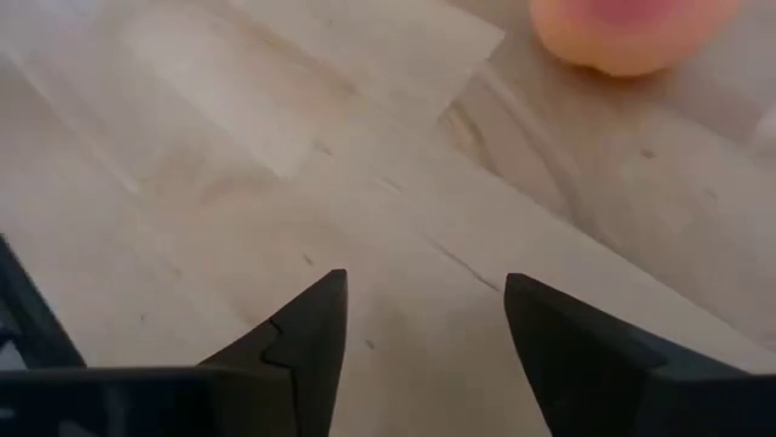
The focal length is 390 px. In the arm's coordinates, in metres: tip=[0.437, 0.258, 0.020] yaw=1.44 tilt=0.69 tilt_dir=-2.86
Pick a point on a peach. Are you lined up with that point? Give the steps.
Peach: at (623, 37)
Where the gripper would land if lowered vertically: (434, 293)
Error right in the image ≈ 0.056 m
Error up in the image ≈ 0.060 m
Image right, in the arm's axes = (cos(yaw), sin(yaw)) = (cos(1.44), sin(1.44)) = (0.130, 0.991)
Image up, in the arm's axes = (-sin(yaw), cos(yaw)) = (-0.991, 0.130)
Move = error right × image right + error up × image up = 0.056 × (0.130, 0.991) + 0.060 × (-0.991, 0.130) = (-0.052, 0.063) m
Target = tip + move = (0.437, 0.258) + (-0.052, 0.063) = (0.385, 0.321) m
Distance to move = √((-0.052)² + 0.063²) = 0.082 m
Lined up (within 0.02 m)? 0.082 ≥ 0.02, so no
